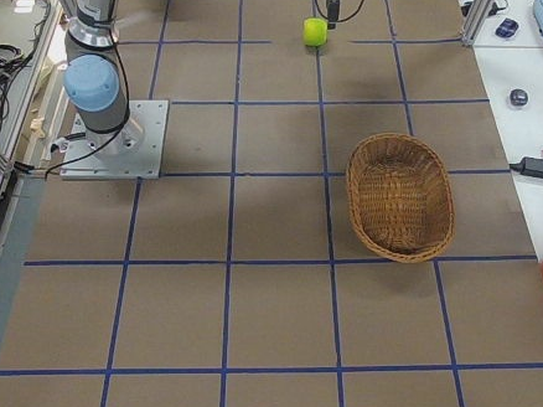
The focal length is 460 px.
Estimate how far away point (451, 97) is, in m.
1.303
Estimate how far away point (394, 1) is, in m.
1.511
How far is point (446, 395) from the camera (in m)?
0.917
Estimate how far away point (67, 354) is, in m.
0.962
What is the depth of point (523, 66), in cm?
147.0
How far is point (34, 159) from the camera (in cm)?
218.3
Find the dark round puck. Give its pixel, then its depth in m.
(517, 97), 1.387 m
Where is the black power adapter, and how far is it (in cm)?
(537, 166), 125.7 cm
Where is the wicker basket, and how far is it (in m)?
(402, 209), 1.111 m
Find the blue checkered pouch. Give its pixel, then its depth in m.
(507, 27), 1.529 m
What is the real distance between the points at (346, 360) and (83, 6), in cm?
95.3
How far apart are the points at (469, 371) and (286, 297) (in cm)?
40.5
